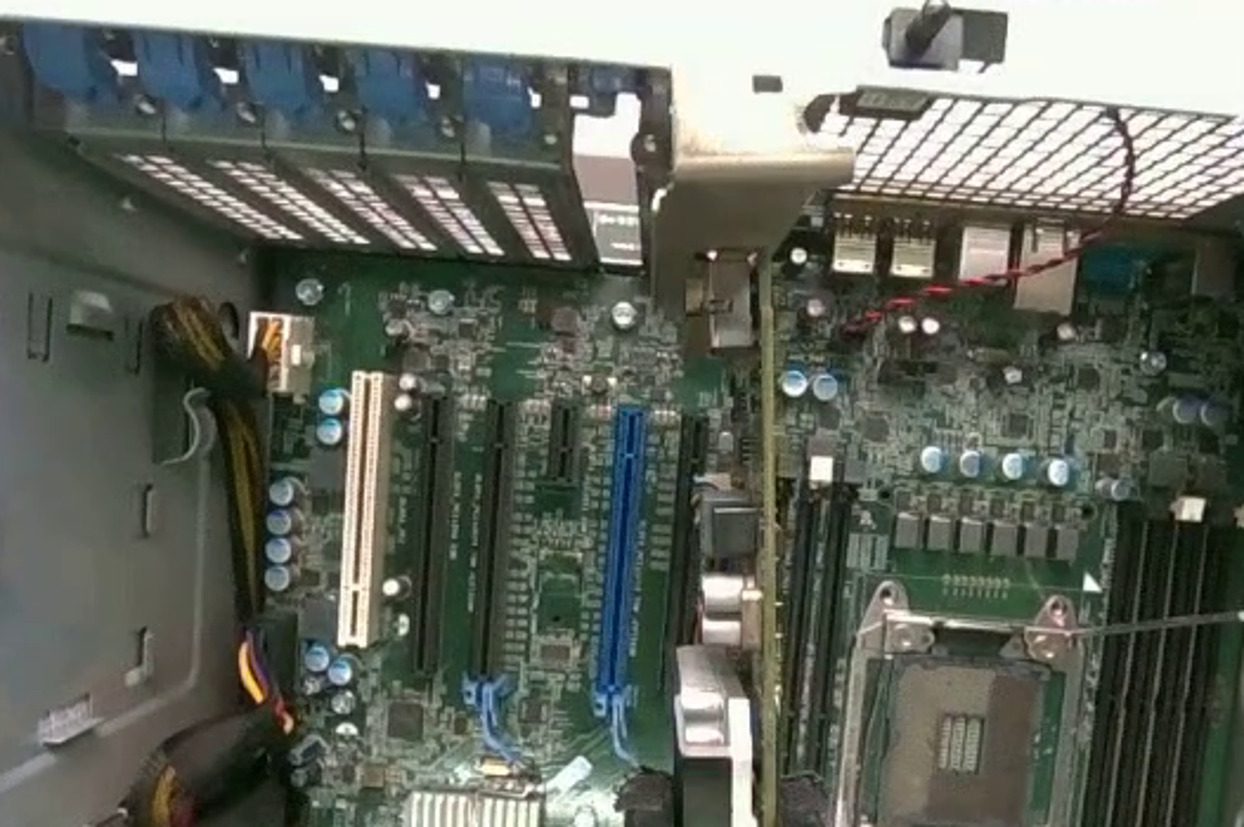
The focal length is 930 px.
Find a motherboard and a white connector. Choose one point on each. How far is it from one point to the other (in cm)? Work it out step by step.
Motherboard: at (516, 497), depth ≈ 30.0 cm
White connector: at (370, 438), depth ≈ 28.7 cm
Gap across the image ≈ 4.7 cm
Depth gap = 30.0 - 28.7 = 1.3 cm
Straight-line distance = sqrt(gap across the image^2 + depth gap^2) = sqrt(4.7^2 + 1.3^2) = 4.9 cm
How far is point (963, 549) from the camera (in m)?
0.297
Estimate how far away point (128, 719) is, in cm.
24.2
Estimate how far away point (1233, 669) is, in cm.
30.6
